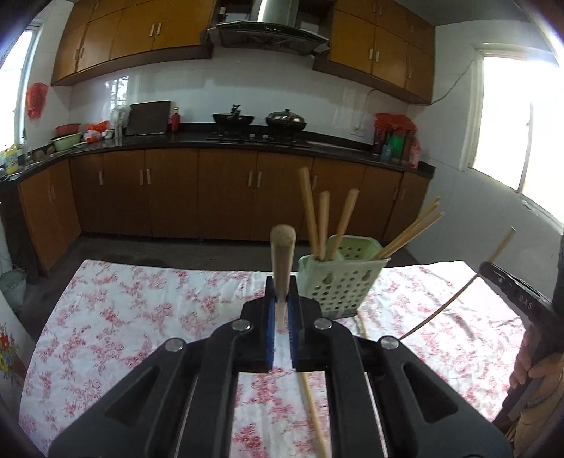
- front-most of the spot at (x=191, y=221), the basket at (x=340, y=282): the basket at (x=340, y=282)
